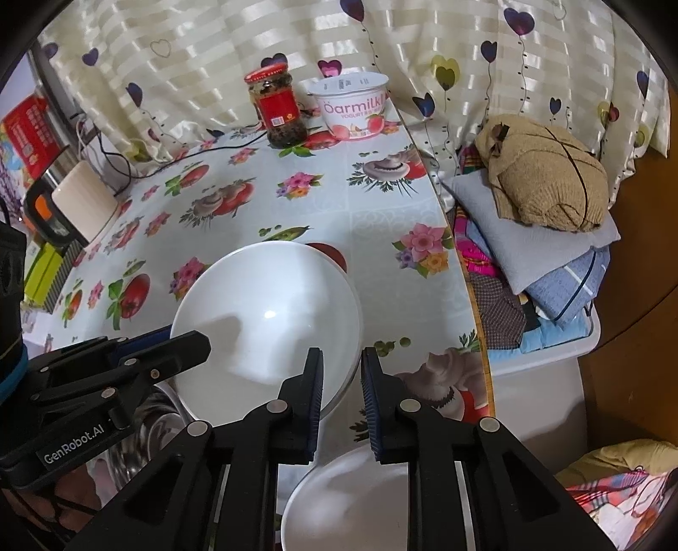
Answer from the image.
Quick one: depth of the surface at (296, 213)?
0.269m

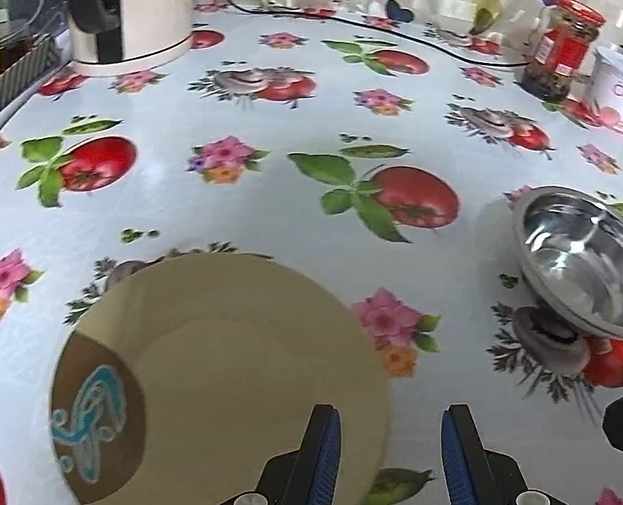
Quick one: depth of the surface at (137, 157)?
0.322m

